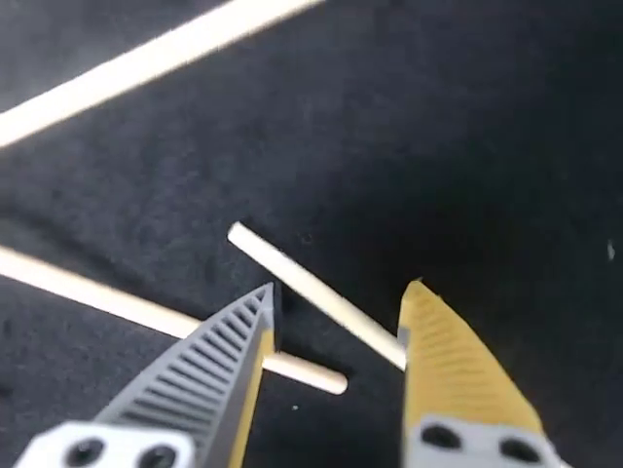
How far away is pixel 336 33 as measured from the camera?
9.7 cm

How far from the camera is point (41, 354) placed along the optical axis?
0.446 feet

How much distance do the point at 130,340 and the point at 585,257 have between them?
0.432 feet

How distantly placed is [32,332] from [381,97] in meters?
0.120

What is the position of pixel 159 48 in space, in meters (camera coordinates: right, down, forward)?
(-0.031, -0.040, 0.098)

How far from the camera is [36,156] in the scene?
0.360 feet

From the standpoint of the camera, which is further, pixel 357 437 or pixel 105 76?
pixel 357 437

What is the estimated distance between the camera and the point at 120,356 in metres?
0.136

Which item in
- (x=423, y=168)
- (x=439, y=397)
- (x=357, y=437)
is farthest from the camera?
(x=357, y=437)

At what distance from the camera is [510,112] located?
10.4cm

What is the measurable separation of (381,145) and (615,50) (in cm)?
5.5

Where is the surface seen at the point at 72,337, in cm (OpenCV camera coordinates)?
(-6.8, 3.3, 13.3)

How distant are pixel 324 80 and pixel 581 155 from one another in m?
0.065

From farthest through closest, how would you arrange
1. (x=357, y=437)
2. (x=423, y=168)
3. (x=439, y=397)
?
1. (x=357, y=437)
2. (x=423, y=168)
3. (x=439, y=397)

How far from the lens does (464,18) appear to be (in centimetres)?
9.6

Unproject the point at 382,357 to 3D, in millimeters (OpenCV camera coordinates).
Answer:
(25, 39, 136)

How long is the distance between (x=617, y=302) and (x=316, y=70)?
4.22 inches

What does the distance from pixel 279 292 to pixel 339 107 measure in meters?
0.053

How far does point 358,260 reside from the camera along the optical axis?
4.77 inches

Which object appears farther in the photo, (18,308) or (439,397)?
(18,308)

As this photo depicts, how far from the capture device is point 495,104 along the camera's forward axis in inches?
4.07

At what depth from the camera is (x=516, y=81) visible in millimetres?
101

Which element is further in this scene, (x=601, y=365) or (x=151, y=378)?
(x=601, y=365)
